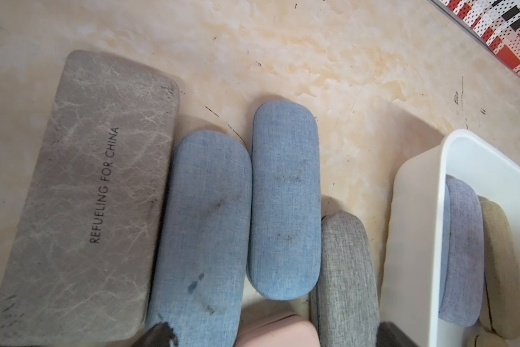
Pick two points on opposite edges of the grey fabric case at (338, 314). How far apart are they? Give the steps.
Physical size ≈ 5.7 cm
Opposite edges: (312, 316), (378, 313)
Size in pixels = √((378 - 312)² + (316 - 313)²) = 66 px
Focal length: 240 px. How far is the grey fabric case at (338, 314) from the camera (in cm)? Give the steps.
Depth = focal length × physical size / size in pixels = 240 × 5.7 / 66 = 20.7 cm
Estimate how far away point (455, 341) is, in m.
0.29
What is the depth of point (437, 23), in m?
0.39
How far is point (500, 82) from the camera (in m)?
0.46
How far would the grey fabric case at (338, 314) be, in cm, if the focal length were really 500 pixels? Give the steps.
Depth = focal length × physical size / size in pixels = 500 × 5.7 / 66 = 43.2 cm
